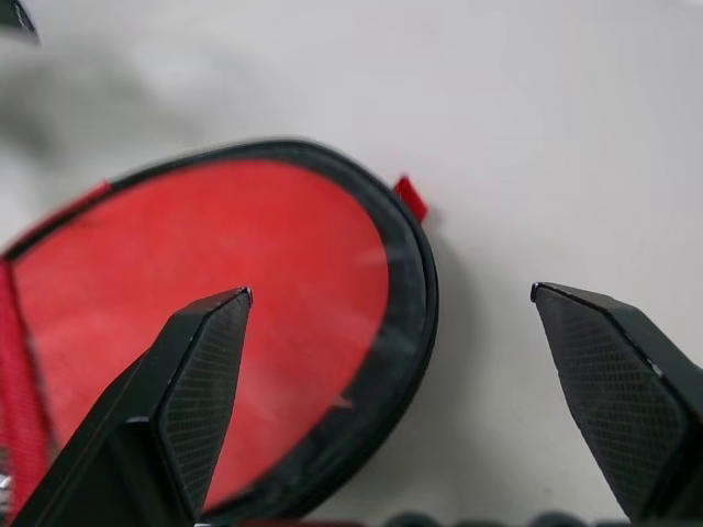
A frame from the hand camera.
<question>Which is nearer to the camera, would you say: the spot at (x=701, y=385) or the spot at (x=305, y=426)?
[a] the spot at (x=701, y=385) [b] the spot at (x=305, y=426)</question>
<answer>a</answer>
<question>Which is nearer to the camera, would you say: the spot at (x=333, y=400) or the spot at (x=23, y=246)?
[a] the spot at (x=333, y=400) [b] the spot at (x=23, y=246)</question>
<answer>a</answer>
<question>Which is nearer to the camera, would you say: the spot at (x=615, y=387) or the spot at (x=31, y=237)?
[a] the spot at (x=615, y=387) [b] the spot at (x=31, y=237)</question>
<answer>a</answer>
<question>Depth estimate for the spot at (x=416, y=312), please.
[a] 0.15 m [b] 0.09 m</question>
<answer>a</answer>
